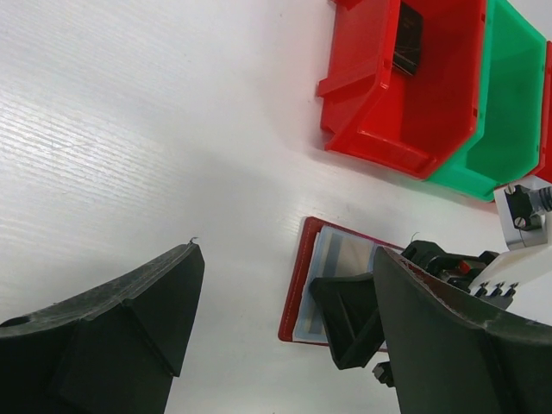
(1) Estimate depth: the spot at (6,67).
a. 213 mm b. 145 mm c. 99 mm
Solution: a
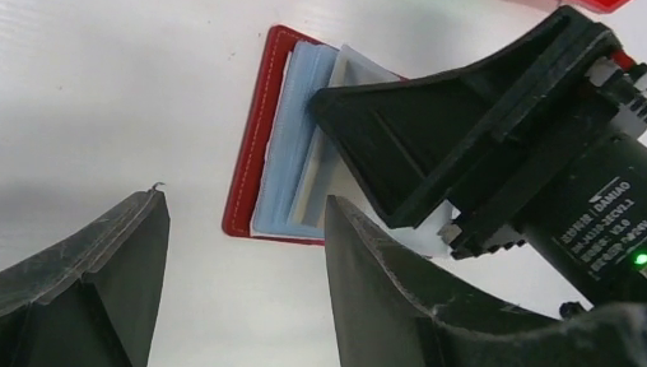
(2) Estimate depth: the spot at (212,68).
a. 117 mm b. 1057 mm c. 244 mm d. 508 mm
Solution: c
